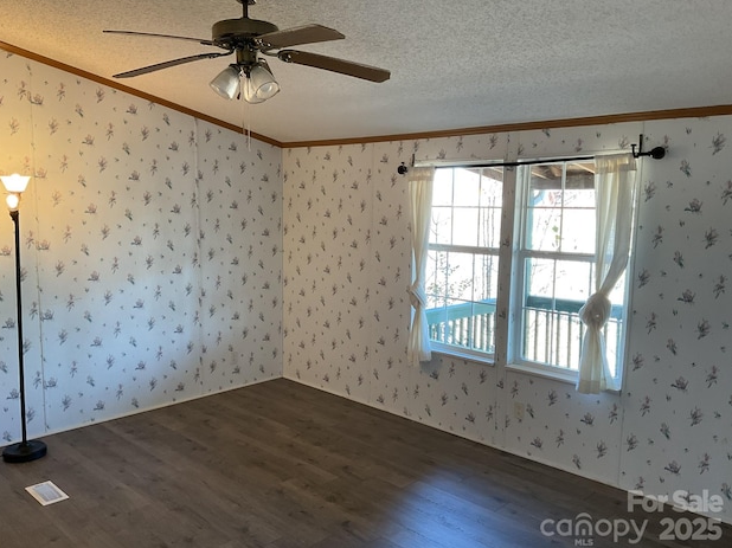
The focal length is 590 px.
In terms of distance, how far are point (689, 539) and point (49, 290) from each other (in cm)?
444

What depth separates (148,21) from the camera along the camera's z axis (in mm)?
3162

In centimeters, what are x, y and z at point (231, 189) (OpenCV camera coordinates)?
(-123, -77, 541)

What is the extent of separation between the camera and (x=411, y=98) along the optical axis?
3814mm

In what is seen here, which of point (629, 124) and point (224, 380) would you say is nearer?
point (629, 124)

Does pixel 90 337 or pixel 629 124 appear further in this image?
pixel 90 337

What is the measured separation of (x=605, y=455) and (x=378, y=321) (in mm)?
2091

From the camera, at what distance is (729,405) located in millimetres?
3228

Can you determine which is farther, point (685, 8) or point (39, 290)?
point (39, 290)

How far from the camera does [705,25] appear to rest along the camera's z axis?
2361 mm

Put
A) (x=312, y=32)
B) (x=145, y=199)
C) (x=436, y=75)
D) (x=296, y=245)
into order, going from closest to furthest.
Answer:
(x=312, y=32), (x=436, y=75), (x=145, y=199), (x=296, y=245)

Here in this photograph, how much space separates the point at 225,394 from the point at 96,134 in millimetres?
2474

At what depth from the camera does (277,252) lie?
5899 millimetres

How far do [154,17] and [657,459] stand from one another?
378cm

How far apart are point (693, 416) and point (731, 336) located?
0.51 meters

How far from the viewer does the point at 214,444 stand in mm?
4271

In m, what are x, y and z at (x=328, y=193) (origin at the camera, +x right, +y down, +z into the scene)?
(-0.34, -0.74, 5.40)

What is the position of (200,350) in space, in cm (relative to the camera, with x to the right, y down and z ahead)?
(-149, 69, 532)

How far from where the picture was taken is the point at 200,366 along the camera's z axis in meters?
5.33

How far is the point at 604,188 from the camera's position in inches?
141

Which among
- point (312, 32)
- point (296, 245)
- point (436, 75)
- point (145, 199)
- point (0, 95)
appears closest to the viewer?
point (312, 32)

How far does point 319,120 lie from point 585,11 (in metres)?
2.67

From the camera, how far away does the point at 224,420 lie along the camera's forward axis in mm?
4756
